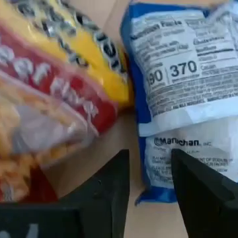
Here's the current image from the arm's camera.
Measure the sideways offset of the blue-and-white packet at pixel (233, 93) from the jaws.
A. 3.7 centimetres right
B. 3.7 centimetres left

A

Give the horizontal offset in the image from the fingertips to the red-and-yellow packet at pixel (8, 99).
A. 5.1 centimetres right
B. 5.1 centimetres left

B

